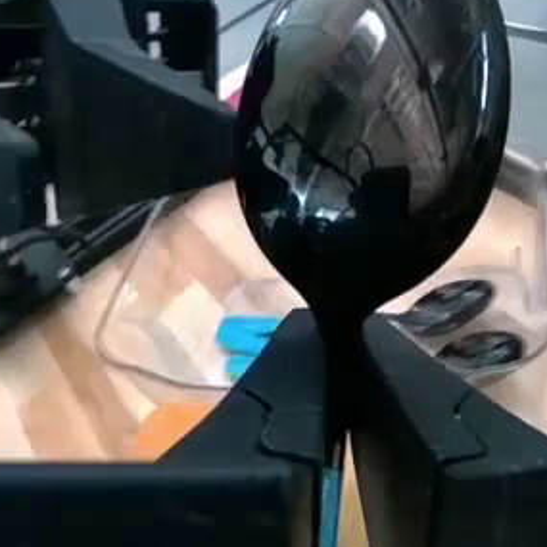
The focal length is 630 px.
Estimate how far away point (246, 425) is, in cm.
6.6
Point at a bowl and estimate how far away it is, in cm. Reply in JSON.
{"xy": [189, 308], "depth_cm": 51.7}
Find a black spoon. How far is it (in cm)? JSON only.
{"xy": [382, 93], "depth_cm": 8.6}
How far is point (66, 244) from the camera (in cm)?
61.0
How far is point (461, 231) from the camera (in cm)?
9.0
